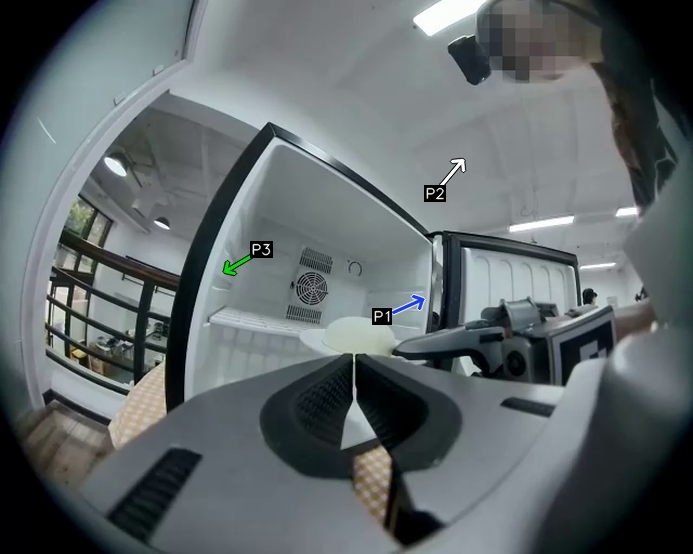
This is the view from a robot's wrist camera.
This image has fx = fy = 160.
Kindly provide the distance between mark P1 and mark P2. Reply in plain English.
It comes to 124.8 in.

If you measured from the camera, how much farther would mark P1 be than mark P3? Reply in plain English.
It's 6.3 in deeper.

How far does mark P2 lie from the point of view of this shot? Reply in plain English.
Roughly 81.6 in from the viewpoint.

